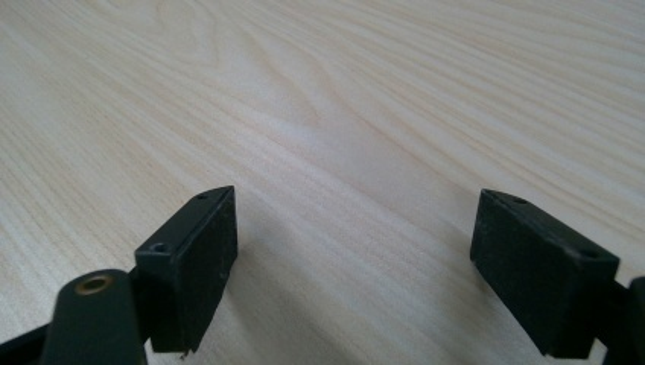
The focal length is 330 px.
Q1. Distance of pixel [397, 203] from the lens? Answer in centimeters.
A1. around 11.3 centimeters

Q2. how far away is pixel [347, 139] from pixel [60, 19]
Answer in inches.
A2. around 6.3 inches

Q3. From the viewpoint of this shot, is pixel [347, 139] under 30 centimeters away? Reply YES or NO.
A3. YES

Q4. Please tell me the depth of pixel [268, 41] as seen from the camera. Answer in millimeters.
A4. around 155 millimeters

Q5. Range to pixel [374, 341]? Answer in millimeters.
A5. around 92 millimeters

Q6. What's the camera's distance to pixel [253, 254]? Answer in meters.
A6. around 0.105 meters

